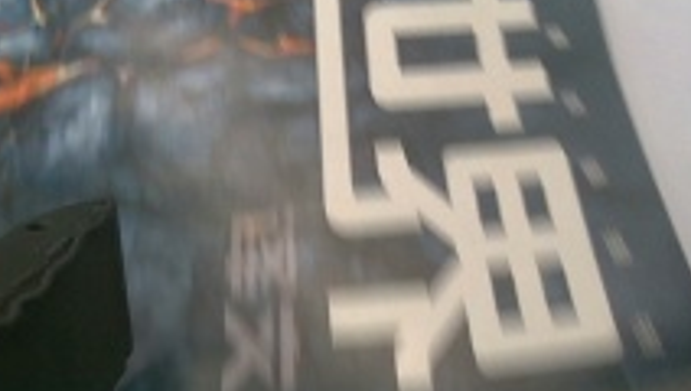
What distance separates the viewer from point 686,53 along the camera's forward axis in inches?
5.20

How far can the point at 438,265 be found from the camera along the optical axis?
0.377 feet

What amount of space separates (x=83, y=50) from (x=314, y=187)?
0.168 ft

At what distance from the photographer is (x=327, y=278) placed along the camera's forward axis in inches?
4.51

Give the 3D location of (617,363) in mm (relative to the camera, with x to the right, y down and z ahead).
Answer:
(42, 26, 107)

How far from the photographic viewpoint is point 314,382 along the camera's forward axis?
0.095m

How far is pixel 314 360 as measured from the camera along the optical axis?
0.316 ft

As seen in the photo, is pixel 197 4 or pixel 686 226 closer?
pixel 686 226

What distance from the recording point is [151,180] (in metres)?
0.111

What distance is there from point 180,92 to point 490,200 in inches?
2.33

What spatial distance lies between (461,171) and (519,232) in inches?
0.58

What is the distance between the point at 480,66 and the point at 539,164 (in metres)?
0.023

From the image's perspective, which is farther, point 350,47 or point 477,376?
point 350,47

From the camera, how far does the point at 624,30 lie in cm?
13.5

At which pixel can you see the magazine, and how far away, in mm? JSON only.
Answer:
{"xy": [229, 73], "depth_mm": 133}

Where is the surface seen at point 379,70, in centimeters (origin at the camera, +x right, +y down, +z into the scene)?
(0.7, -2.4, 13.3)

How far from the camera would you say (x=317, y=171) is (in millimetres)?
123
